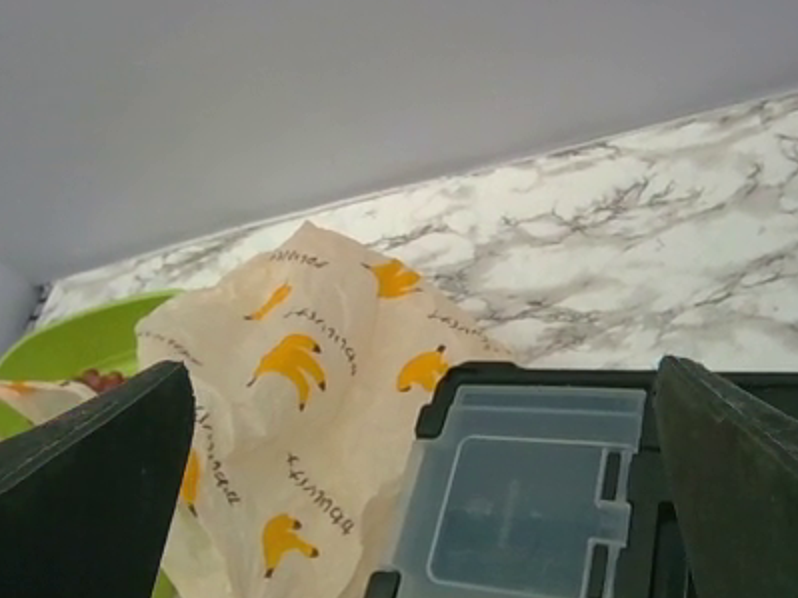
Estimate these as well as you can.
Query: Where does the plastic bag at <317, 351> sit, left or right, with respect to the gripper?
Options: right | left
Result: left
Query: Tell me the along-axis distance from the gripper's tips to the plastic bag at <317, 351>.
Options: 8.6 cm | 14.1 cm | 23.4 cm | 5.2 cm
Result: 23.4 cm
